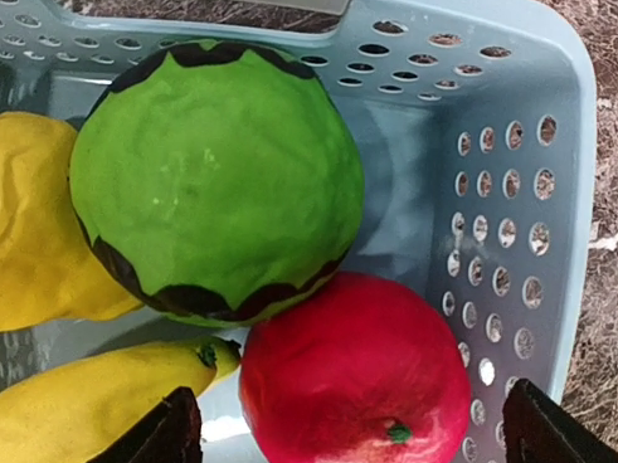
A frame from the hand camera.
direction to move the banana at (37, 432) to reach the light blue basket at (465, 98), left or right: right
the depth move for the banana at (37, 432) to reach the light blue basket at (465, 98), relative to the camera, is farther
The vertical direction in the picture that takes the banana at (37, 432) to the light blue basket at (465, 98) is up.
